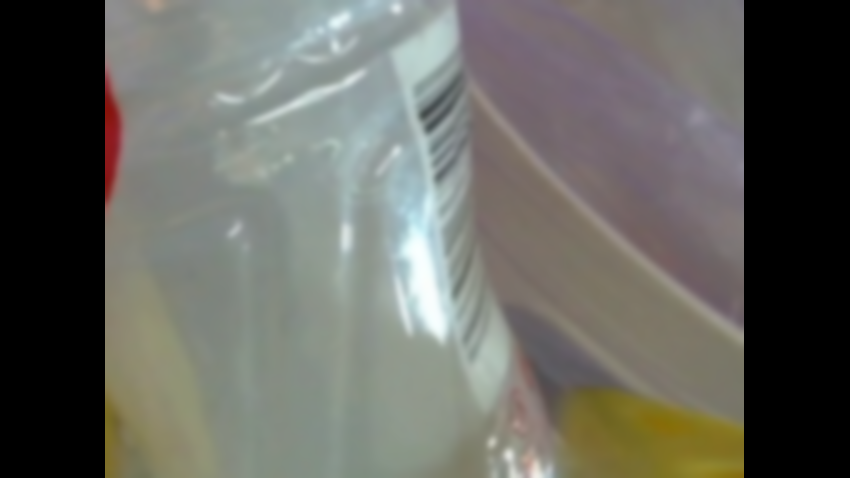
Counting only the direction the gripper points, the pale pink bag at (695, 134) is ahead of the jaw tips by 51 mm.
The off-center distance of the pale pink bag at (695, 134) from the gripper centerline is 66 mm right.
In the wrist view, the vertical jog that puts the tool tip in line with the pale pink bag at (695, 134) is 10 mm up.
